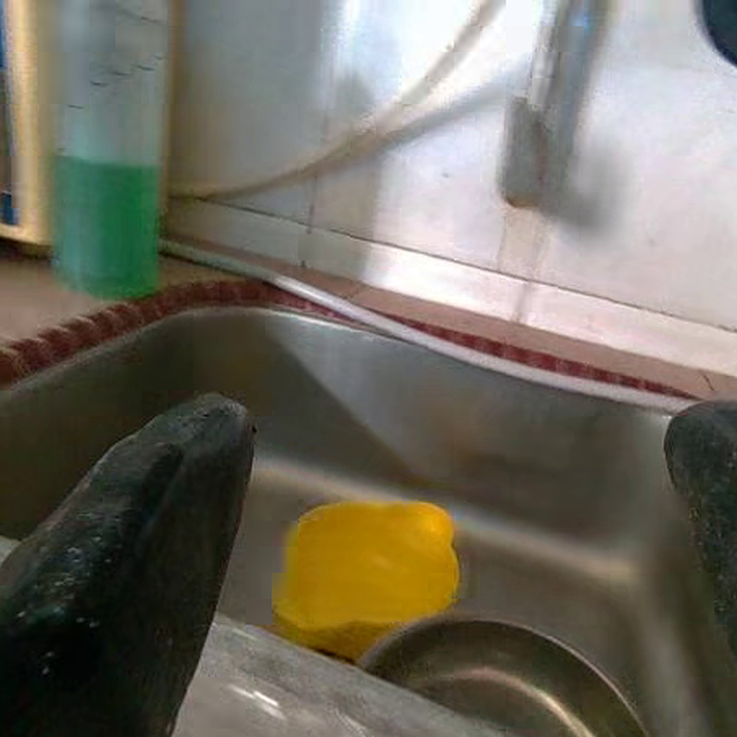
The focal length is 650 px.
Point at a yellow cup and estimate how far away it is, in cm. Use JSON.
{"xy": [365, 570], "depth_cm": 38.3}
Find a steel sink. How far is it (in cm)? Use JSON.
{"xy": [531, 440], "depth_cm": 46.3}
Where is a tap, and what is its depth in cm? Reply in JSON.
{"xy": [544, 114], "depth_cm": 44.9}
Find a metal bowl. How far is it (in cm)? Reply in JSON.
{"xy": [501, 692], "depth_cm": 35.2}
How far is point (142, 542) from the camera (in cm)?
6.3
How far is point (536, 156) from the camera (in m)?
0.426
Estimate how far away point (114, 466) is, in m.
0.070
